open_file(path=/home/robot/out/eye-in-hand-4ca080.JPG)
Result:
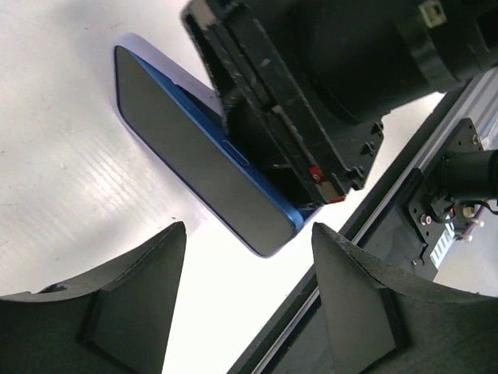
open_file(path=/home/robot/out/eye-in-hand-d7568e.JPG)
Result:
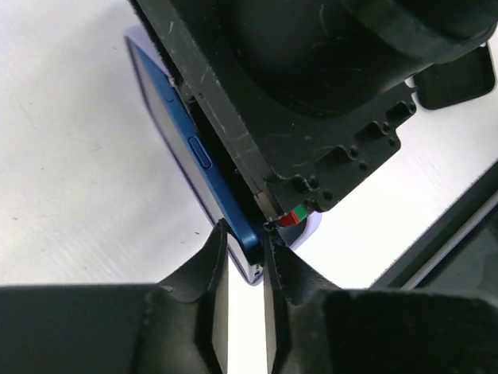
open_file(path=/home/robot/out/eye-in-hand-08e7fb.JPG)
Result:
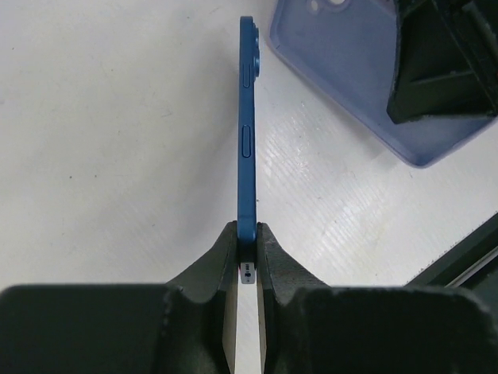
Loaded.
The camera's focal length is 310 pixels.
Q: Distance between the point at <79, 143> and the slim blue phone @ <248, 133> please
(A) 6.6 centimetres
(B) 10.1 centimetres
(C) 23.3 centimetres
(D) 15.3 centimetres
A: D
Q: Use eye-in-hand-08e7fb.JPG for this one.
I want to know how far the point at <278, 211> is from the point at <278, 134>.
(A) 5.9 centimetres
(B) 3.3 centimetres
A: A
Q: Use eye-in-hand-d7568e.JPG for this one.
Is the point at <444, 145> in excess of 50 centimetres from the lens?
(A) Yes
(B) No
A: B
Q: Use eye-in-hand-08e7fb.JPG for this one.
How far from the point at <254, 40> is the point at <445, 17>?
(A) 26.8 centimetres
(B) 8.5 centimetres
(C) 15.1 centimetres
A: B
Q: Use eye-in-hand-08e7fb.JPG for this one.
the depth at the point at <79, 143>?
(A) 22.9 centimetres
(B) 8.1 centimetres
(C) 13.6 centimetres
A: A
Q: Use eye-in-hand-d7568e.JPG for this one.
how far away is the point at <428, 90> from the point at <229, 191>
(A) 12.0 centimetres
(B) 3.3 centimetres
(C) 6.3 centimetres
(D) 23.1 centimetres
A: D
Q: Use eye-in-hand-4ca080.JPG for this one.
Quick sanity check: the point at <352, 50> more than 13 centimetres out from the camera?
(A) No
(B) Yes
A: A
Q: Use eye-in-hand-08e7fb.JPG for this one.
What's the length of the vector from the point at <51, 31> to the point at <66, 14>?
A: 1.6 centimetres.
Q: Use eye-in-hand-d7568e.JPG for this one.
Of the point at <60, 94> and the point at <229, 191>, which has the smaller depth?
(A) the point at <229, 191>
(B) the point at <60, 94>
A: A
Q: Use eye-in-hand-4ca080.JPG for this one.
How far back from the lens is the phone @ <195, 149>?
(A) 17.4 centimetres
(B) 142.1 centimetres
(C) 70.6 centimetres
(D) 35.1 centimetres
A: A
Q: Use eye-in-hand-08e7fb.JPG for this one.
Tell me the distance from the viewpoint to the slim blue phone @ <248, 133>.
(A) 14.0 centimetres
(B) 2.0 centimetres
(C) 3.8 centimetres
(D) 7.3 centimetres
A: A
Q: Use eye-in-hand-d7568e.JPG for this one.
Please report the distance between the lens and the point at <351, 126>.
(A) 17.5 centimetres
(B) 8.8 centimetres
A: B
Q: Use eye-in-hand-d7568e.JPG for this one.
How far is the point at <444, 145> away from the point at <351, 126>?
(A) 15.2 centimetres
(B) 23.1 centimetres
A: B
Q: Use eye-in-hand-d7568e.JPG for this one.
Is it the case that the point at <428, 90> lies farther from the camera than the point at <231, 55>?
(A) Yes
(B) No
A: A
